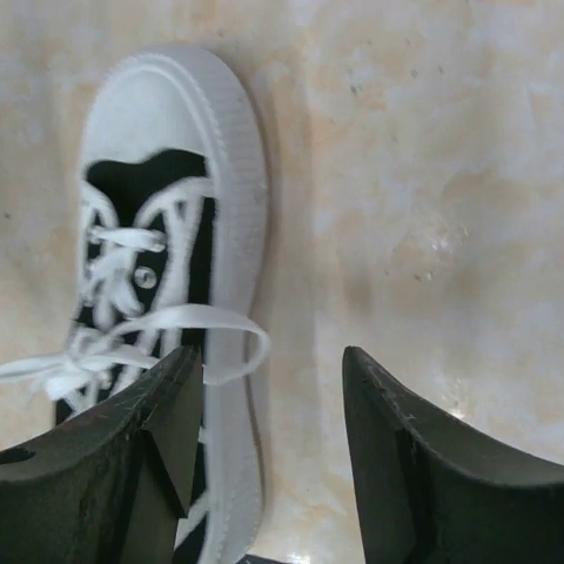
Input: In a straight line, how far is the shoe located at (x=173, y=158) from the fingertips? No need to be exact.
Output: Straight-line range from the fingertips to the shoe located at (x=173, y=158): 98 mm.
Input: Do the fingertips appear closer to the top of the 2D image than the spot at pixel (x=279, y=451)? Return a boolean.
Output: True.
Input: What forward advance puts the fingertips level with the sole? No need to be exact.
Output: Along the tool axis, the sole sits beyond the tool tip by 110 mm.
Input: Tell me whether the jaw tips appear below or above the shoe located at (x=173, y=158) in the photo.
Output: The jaw tips appear below the shoe located at (x=173, y=158) in the photo.
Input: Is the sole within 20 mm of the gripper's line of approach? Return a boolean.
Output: false
